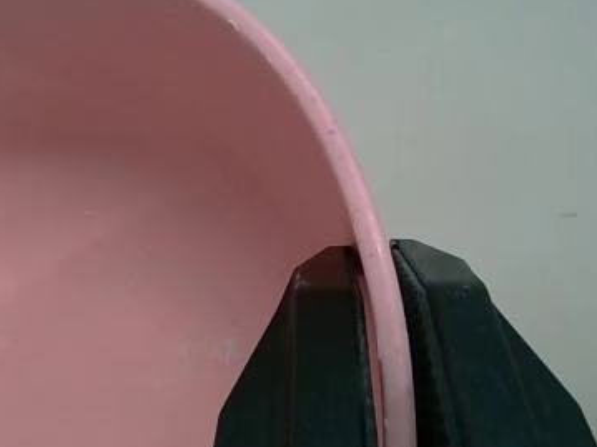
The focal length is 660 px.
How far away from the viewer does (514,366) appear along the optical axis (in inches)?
2.53

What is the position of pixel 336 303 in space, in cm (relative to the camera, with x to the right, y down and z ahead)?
(0.4, 0.9, 7.1)

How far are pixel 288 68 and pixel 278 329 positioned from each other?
0.032m

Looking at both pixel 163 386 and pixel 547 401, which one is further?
pixel 163 386

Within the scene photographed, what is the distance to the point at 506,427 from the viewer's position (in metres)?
0.060

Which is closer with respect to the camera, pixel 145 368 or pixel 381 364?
pixel 381 364

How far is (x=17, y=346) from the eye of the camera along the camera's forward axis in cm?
14.1

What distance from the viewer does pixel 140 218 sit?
0.433 ft

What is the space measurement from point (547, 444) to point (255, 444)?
2.7 centimetres

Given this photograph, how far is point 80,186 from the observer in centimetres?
13.7

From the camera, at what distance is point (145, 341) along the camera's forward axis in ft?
0.422

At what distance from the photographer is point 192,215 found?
0.125 meters

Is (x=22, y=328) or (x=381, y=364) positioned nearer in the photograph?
(x=381, y=364)

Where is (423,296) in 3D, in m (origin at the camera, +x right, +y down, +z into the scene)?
(0.014, 0.008, 0.071)

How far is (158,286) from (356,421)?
2.98 inches

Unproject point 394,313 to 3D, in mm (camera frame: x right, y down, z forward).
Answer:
(10, 10, 71)

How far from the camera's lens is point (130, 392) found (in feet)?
0.421

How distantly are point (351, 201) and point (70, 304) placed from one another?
0.084 meters

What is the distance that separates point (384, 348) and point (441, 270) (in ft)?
0.039

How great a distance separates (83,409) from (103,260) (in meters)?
0.030

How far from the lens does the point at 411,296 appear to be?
0.072 m
